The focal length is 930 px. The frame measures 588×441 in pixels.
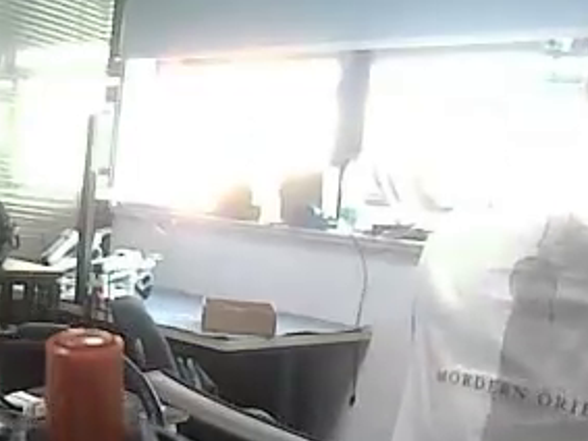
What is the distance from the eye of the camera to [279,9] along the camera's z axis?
325.1 cm

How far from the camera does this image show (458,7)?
2825 millimetres

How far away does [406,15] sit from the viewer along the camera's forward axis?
2.932m

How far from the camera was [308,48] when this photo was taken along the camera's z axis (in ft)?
10.341
